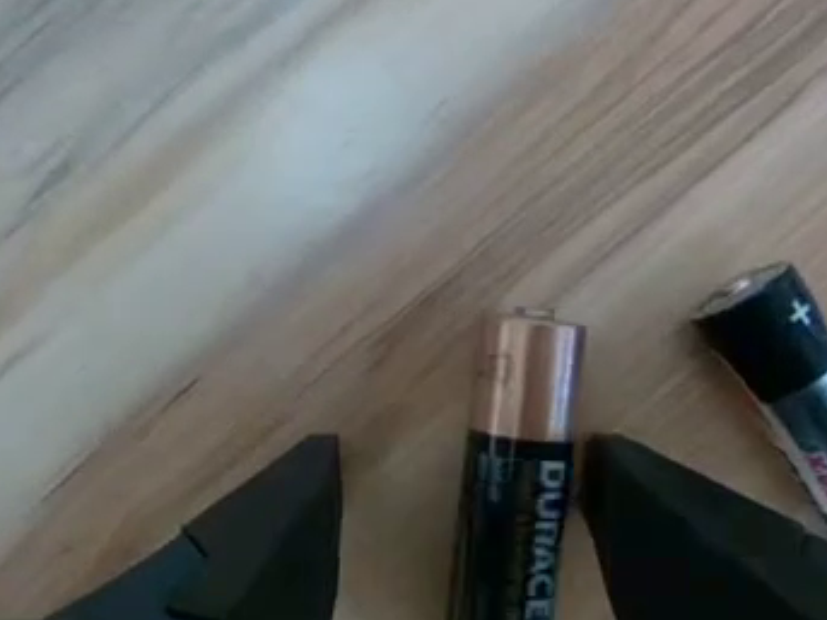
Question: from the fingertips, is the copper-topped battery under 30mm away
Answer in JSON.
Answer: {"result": true}

